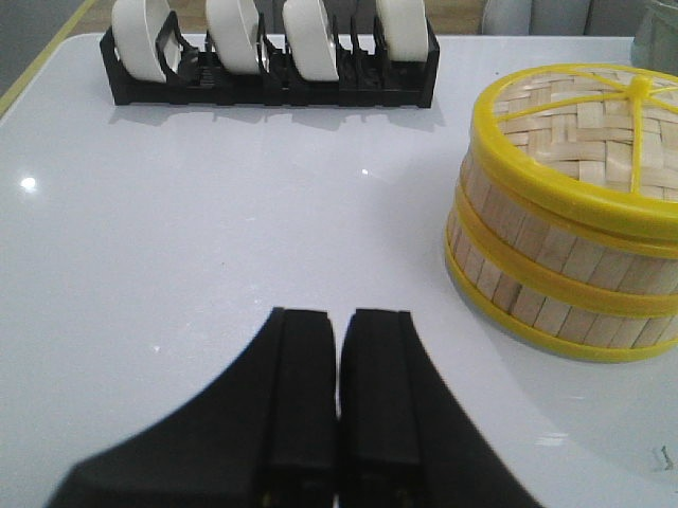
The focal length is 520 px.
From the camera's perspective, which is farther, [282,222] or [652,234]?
[282,222]

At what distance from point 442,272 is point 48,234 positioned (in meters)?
0.361

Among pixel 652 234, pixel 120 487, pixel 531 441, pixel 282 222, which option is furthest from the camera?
pixel 282 222

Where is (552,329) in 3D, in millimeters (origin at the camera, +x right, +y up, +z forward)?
(160, -75, 393)

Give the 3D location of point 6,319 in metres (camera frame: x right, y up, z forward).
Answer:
(-0.260, -0.069, 0.409)

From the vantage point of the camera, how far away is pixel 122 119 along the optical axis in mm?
632

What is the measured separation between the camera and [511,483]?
69 mm

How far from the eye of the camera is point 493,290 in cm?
41.1

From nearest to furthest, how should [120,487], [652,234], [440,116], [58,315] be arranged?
[120,487] < [652,234] < [58,315] < [440,116]

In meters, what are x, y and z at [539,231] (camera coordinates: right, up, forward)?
(0.136, -0.001, 0.354)

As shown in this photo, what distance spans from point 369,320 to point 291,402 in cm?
3.1

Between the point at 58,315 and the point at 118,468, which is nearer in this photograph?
the point at 118,468

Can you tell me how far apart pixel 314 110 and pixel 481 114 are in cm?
30.7

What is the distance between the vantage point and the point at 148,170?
1.833 ft

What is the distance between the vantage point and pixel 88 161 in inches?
22.34

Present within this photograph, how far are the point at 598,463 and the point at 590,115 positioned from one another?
0.233 metres

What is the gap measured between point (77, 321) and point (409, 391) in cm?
39.2

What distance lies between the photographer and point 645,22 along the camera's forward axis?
70.1 cm

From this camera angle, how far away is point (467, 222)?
41.7 centimetres

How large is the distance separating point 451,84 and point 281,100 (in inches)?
9.64

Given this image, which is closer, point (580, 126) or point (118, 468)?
point (118, 468)

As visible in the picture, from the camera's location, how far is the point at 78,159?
568 mm

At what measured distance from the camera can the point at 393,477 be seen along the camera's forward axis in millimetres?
72
